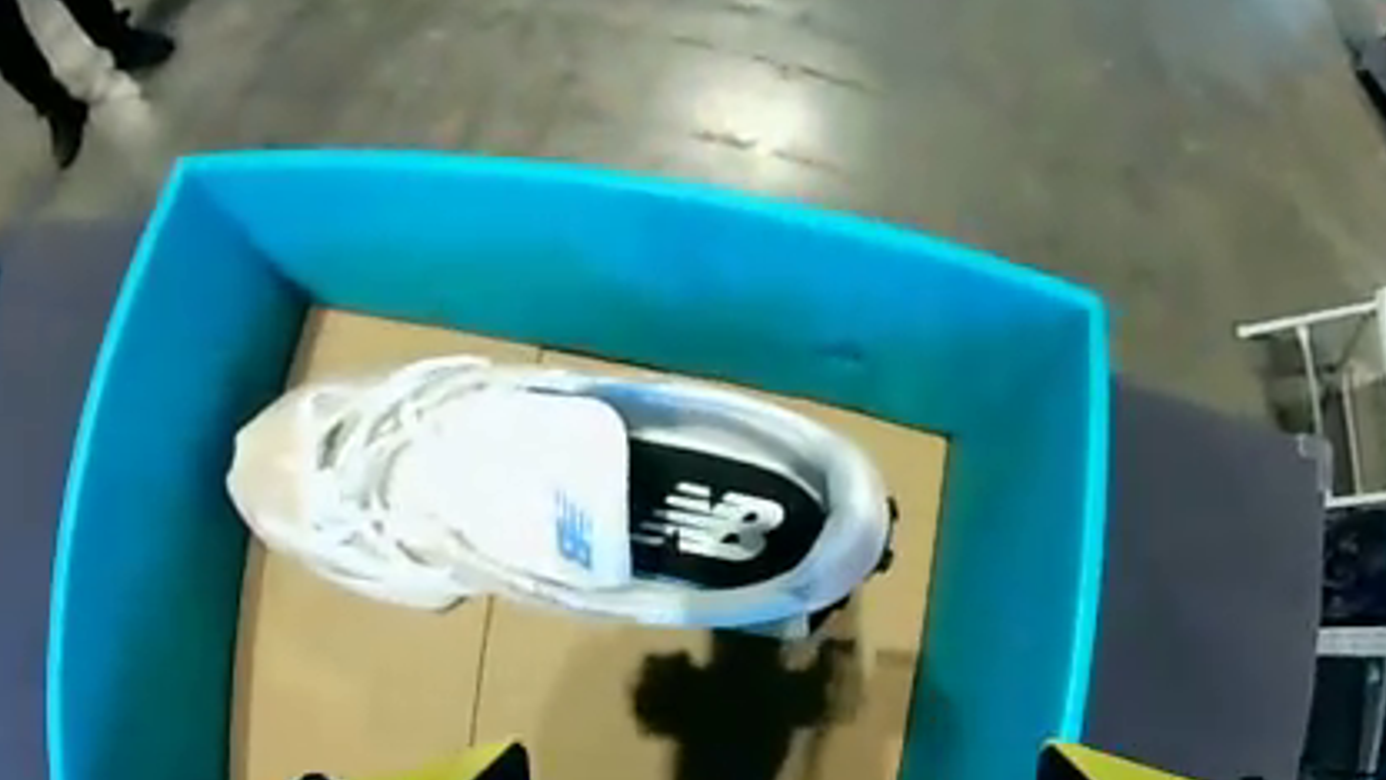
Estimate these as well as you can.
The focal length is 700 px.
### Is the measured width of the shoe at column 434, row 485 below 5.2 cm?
nope

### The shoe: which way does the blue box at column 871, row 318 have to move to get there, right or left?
left

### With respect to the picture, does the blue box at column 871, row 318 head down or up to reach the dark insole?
down

